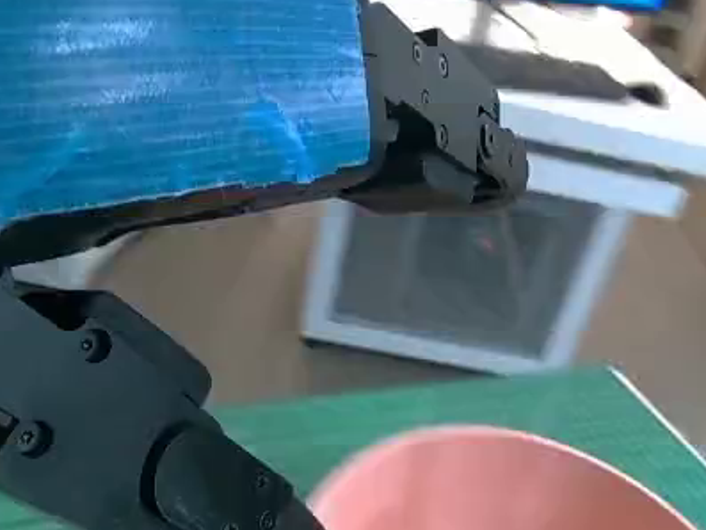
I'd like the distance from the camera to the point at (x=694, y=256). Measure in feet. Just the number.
8.2
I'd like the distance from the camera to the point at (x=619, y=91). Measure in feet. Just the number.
3.9
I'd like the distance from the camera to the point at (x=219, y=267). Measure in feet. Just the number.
6.4
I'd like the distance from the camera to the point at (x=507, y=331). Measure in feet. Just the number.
5.3
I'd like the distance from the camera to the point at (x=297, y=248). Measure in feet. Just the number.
6.9
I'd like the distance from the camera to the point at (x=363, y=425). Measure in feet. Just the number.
1.5
